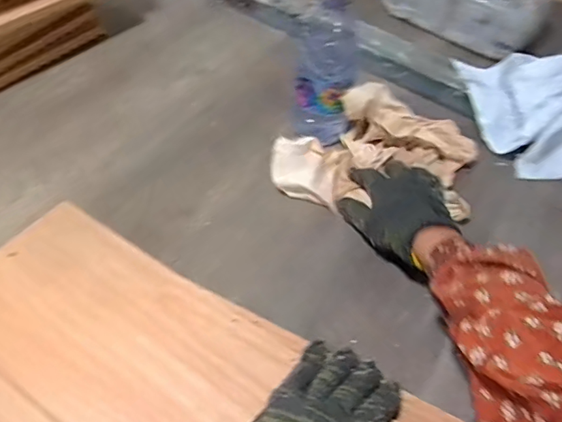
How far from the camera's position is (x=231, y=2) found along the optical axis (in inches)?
32.01

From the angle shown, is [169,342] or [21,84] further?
[21,84]

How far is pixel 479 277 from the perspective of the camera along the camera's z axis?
0.41m

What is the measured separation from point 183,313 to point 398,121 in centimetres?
34.1

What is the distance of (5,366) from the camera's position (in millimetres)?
419

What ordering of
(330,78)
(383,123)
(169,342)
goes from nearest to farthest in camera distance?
1. (169,342)
2. (330,78)
3. (383,123)

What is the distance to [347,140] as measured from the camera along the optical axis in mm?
620

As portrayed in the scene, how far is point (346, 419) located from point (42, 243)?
32.9 cm

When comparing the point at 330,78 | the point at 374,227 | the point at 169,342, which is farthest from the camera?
the point at 330,78

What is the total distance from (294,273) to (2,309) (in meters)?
0.27

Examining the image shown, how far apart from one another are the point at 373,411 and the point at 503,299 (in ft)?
0.42

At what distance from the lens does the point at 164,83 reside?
0.70m

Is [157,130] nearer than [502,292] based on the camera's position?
No

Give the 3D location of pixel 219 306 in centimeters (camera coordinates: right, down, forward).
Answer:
(-5.6, 8.7, 46.6)

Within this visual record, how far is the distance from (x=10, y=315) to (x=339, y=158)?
0.37m

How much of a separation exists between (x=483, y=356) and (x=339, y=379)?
4.43 inches

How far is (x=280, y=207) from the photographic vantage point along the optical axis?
58.4 cm

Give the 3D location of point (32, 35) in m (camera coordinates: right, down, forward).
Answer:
(-0.332, -0.235, 0.696)

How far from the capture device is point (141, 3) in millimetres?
808

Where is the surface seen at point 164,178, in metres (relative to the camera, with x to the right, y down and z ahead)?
(-0.136, -0.038, 0.600)

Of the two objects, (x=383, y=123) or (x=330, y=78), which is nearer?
(x=330, y=78)

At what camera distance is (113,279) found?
1.560 feet

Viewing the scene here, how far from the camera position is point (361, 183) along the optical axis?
592 mm
